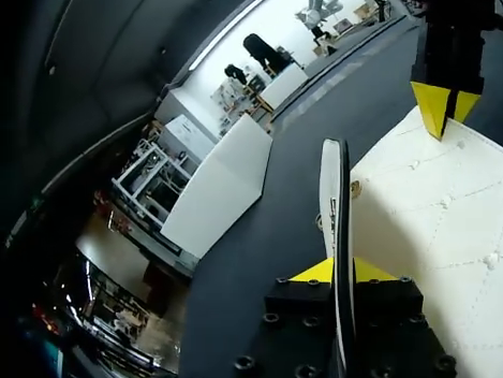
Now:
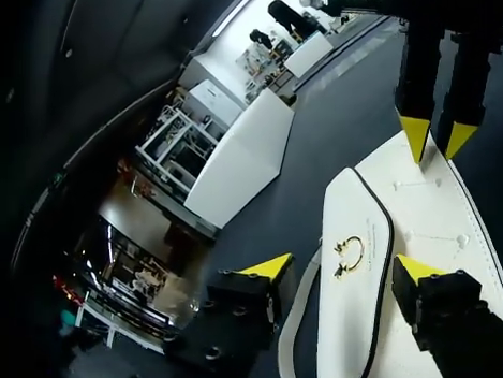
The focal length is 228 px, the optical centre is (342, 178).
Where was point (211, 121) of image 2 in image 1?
[186, 158]
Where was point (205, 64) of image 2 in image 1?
[180, 99]
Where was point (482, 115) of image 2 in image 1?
[481, 85]
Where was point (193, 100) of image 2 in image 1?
[169, 135]
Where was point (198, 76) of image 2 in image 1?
[174, 111]
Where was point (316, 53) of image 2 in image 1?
[292, 83]
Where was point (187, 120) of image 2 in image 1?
[162, 155]
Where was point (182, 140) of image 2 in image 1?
[158, 175]
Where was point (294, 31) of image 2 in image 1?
[268, 66]
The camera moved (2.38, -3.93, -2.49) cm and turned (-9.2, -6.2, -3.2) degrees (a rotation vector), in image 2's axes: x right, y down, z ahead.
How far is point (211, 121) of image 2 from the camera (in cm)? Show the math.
Match in image 1: (186, 158)
Lens distortion: too large to triangulate
Estimated depth ≈ 421.5 cm
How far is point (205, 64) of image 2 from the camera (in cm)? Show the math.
Match in image 1: (180, 99)
Lens distortion: too large to triangulate
Estimated depth ≈ 433.9 cm
